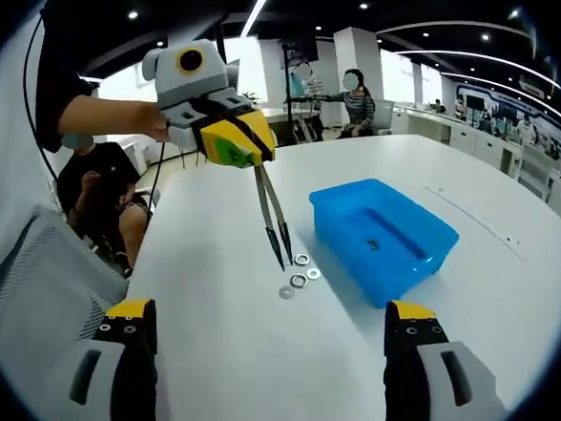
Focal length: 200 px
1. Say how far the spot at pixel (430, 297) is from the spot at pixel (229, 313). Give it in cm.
About 21.2 cm.
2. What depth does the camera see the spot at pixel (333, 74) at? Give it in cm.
About 383.8 cm.
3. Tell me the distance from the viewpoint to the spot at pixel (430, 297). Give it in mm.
About 156 mm.
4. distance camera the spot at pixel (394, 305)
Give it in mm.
About 92 mm.
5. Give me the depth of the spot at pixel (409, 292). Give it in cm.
About 16.9 cm.
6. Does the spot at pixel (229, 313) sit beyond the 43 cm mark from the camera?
Nope.
